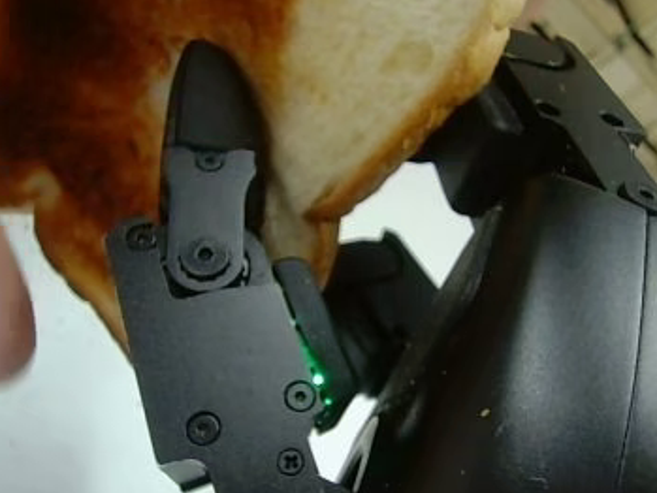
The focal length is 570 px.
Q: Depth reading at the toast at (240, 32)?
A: approx. 97 millimetres
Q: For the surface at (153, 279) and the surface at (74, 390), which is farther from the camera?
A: the surface at (74, 390)
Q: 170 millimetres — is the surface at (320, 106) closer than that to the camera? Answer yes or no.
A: yes
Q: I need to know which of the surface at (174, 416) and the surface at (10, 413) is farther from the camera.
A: the surface at (10, 413)
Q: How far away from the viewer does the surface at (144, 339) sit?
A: approx. 75 millimetres
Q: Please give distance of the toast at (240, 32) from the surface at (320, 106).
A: approx. 18 millimetres
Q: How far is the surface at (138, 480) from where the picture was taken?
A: approx. 205 millimetres
